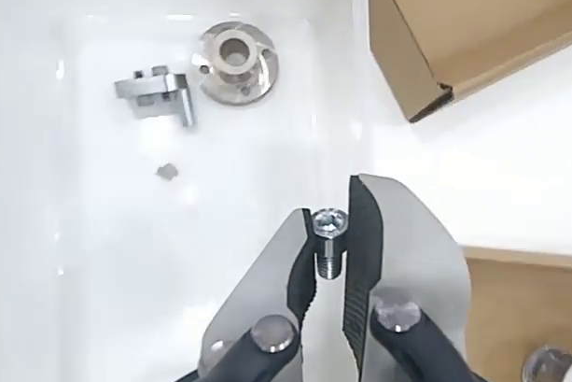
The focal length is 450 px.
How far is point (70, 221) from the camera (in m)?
0.278
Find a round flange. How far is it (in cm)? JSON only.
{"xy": [235, 63], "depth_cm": 29.7}
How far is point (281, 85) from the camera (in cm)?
30.9
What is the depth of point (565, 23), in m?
0.303
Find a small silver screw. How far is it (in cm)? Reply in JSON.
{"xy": [332, 237], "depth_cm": 11.6}
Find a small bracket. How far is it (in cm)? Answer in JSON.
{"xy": [157, 92], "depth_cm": 28.2}
